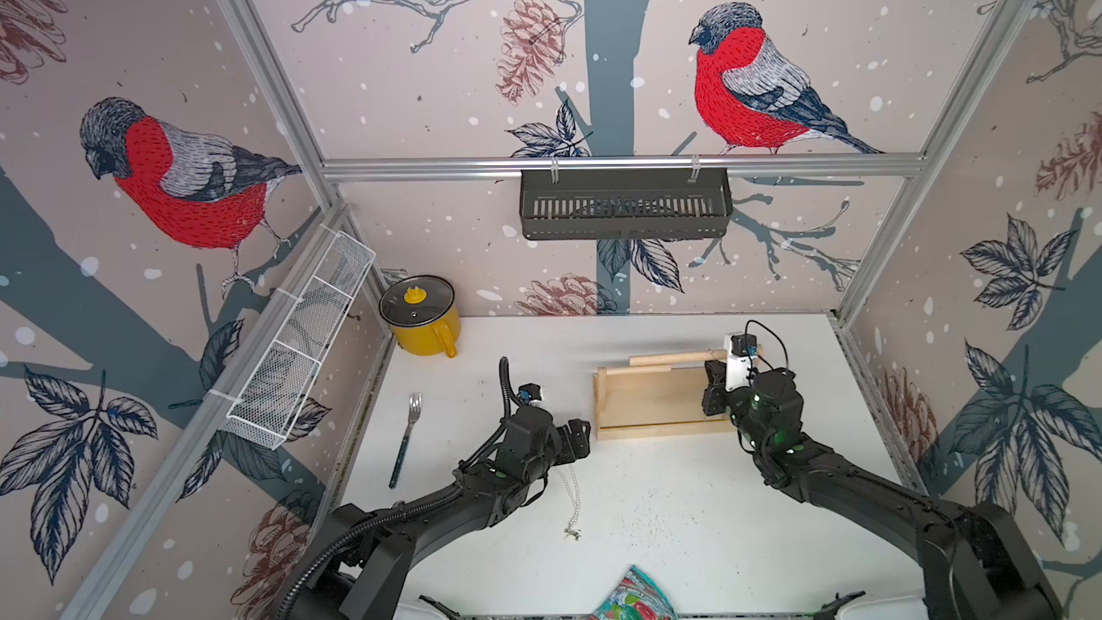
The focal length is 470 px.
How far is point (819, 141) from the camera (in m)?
0.929
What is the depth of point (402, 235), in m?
1.091
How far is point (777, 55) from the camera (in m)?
0.826
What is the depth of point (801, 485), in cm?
62.2
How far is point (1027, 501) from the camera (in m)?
0.723
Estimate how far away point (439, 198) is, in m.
1.020
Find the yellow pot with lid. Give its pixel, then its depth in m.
(423, 314), 1.083 m
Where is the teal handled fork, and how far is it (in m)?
(415, 399), 1.055 m
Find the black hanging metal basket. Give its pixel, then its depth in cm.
(584, 203), 107.7 cm
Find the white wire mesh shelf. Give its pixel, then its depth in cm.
(269, 404), 80.1 cm
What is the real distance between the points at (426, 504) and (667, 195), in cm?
74.8
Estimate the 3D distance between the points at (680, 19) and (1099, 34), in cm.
55.4
